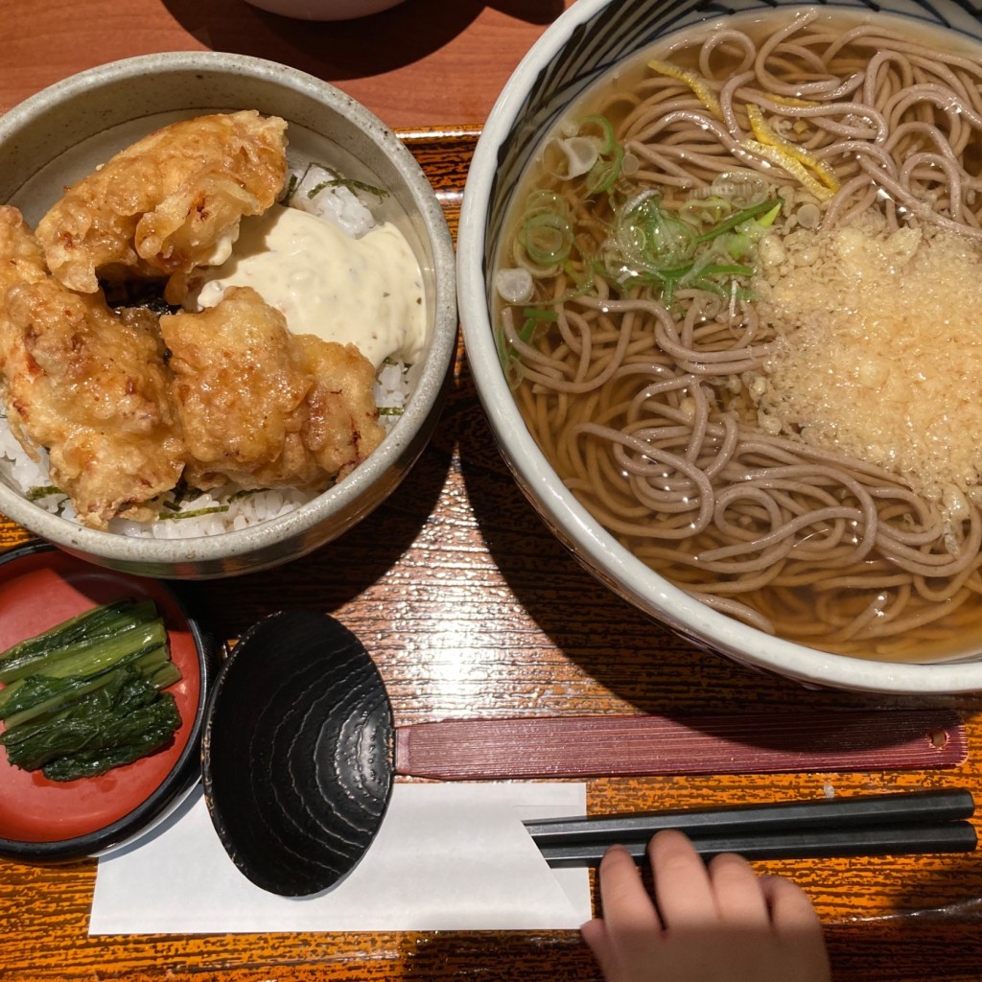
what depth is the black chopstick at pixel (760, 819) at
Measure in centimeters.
31.4 centimeters

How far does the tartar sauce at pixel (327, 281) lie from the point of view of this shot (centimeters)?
30.3 centimeters

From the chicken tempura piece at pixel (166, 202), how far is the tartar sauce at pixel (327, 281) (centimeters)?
4.8 centimeters

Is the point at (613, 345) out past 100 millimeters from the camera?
Yes

